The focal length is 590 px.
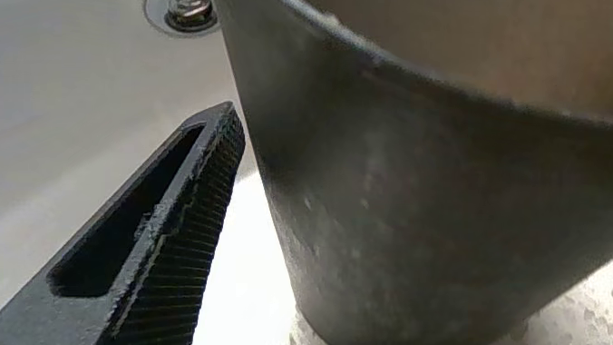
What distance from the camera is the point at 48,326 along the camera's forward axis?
0.256 ft

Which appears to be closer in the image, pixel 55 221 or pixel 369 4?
pixel 369 4

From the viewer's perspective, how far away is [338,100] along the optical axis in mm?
52

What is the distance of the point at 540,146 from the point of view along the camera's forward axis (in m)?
0.044

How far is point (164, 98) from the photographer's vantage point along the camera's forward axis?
35.8 centimetres

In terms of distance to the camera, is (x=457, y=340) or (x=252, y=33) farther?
(x=457, y=340)

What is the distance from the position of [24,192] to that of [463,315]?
28.5 cm

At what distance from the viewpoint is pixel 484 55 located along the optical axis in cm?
11.8

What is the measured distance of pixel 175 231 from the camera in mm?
94

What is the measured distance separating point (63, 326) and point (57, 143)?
28.1cm

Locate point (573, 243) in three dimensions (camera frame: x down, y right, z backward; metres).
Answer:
(0.008, 0.029, -0.060)

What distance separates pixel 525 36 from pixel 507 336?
0.076 meters

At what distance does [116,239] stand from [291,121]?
44mm

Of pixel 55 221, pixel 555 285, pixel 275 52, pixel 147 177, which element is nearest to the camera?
pixel 275 52

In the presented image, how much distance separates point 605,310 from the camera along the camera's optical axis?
5.71 inches

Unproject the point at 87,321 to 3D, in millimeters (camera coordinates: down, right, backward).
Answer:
(18, -26, -78)

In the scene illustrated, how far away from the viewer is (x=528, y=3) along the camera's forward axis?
0.106 m

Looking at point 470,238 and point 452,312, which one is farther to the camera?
point 452,312

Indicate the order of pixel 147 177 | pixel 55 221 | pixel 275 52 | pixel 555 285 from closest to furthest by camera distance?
pixel 275 52 < pixel 555 285 < pixel 147 177 < pixel 55 221

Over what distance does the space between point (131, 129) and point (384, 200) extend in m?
0.304

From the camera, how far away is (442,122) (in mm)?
46

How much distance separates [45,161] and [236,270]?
0.700 feet

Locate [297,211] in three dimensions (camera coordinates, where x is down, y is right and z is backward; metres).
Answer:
(0.005, -0.001, -0.083)
